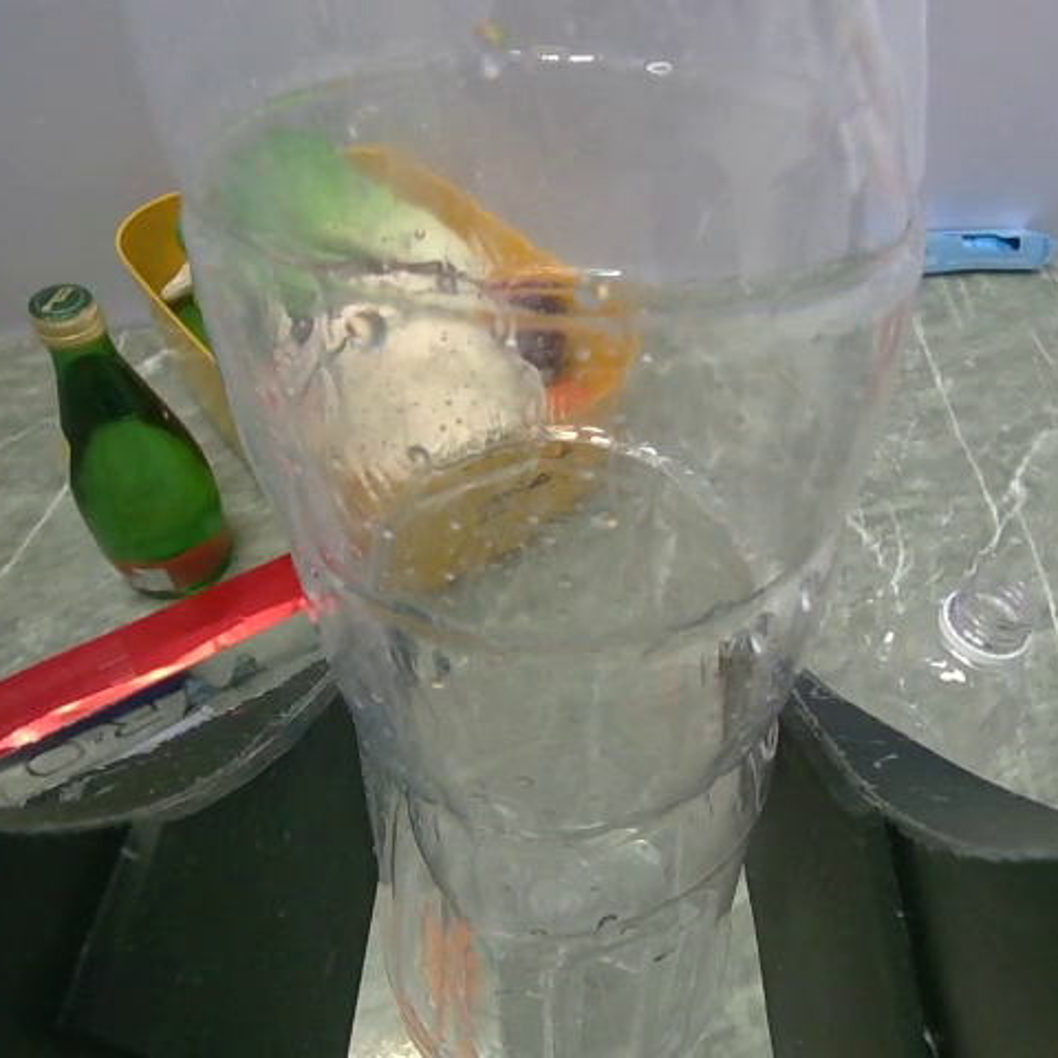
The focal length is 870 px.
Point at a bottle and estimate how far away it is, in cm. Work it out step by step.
Location: (139, 474)
Opposite edges: (69, 465), (173, 412)
Apparent size = sqrt((173 - 69)^2 + (465 - 412)^2) = 117 px
Physical size: about 5.5 cm
Distance from the camera = focal length * physical size / apparent size = 870 * 5.5 / 117 = 40.9 cm
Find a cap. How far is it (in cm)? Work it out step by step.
Location: (67, 318)
Opposite edges: (56, 286), (76, 344)
Apparent size = sqrt((76 - 56)^2 + (344 - 286)^2) = 61 px
Physical size: about 2.7 cm
Distance from the camera = focal length * physical size / apparent size = 870 * 2.7 / 61 = 38.5 cm
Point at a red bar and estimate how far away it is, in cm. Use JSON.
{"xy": [51, 695], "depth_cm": 40.1}
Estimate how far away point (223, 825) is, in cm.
7.7
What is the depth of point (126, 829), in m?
0.062
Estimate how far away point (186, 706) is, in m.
0.440
